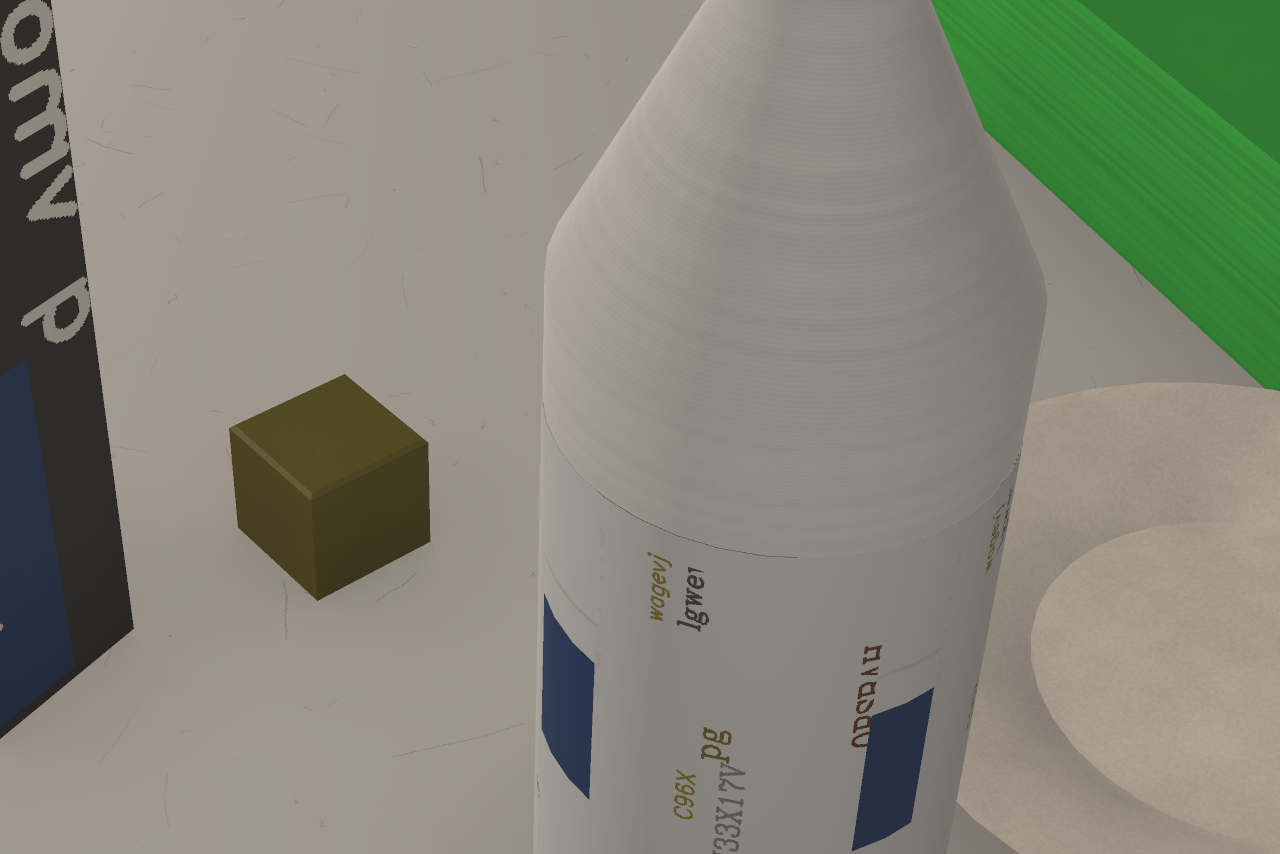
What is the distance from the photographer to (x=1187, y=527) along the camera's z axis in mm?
493

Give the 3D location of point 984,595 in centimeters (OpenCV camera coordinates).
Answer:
(4.8, 2.3, 32.8)

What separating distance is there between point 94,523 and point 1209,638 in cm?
21.8

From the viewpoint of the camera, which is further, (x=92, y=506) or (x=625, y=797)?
(x=92, y=506)

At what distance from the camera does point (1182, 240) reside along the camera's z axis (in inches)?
21.72

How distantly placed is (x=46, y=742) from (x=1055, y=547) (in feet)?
0.668

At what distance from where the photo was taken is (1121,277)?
1.868ft

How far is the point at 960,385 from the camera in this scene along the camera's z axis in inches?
11.51

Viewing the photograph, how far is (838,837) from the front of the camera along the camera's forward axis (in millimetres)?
337

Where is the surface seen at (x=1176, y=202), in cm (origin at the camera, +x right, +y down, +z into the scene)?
(12.5, -5.2, 55.0)

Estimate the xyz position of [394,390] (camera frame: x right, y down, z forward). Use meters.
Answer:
(-0.055, -0.008, 0.524)

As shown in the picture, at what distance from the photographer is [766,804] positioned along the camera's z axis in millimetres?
330

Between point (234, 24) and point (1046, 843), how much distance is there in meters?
0.349

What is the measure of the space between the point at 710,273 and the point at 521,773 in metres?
0.175

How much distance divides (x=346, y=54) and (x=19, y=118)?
10.38 inches

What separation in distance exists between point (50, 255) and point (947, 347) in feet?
0.575

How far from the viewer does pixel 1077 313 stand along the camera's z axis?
55.7cm

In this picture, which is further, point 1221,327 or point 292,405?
point 1221,327

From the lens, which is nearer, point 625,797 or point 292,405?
point 625,797

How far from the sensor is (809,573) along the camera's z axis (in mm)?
302

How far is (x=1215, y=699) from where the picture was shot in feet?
1.489

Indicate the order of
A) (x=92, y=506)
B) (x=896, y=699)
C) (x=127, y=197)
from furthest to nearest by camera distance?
(x=127, y=197), (x=92, y=506), (x=896, y=699)

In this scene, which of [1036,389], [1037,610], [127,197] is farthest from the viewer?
[127,197]
